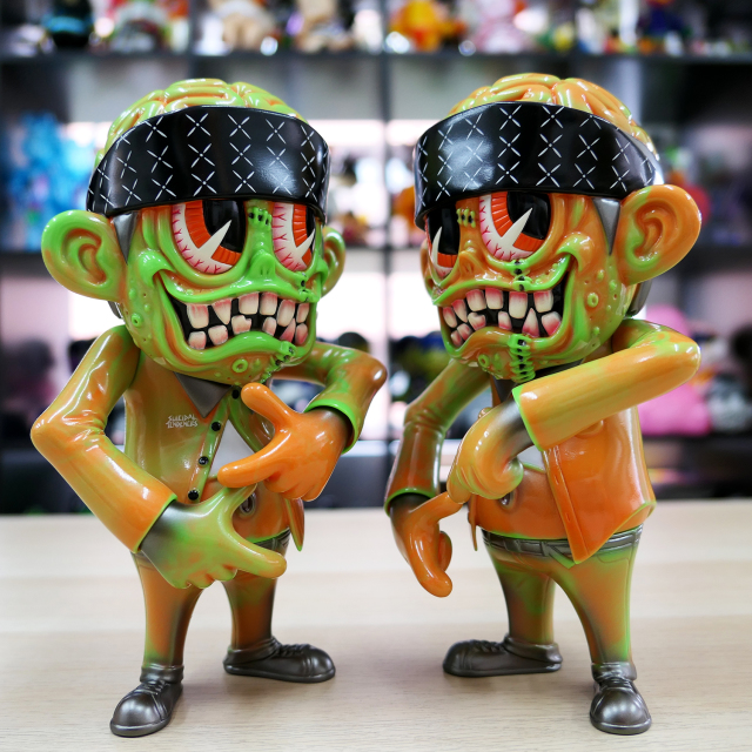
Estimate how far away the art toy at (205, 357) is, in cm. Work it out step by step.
Edges: (158, 88), (311, 680)
Real span ≈ 33.0 cm
Apparent span = sqrt((311 - 158)^2 + (680 - 88)^2) = 611 px
Focal length ≈ 900 px
Distance = focal length * real span / apparent span = 900 * 33.0 / 611 = 48.6 cm
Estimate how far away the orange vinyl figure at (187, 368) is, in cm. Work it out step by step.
Edges: (153, 90), (306, 682)
Real span ≈ 33.0 cm
Apparent span = sqrt((306 - 153)^2 + (682 - 90)^2) = 611 px
Distance = focal length * real span / apparent span = 900 * 33.0 / 611 = 48.6 cm
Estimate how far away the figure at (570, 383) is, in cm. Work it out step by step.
Edges: (574, 78), (520, 675)
Real span ≈ 32.0 cm
Apparent span = sqrt((574 - 520)^2 + (675 - 78)^2) = 599 px
Distance = focal length * real span / apparent span = 900 * 32.0 / 599 = 48.1 cm
